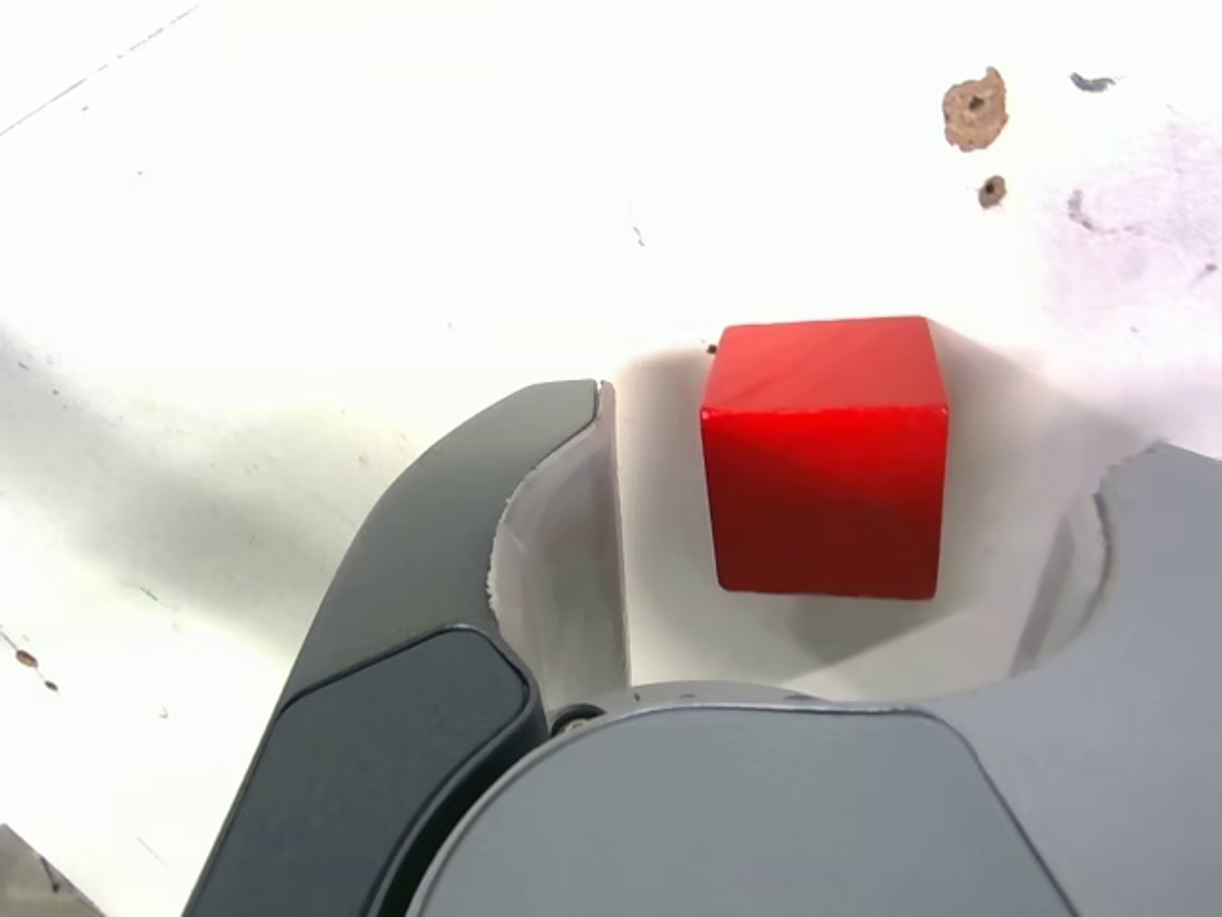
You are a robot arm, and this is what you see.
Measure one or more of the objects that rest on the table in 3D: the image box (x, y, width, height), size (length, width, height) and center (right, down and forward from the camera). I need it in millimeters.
1. red cube: [701, 317, 248, 283]; [40, 39, 40]; [41, -3, 144] mm

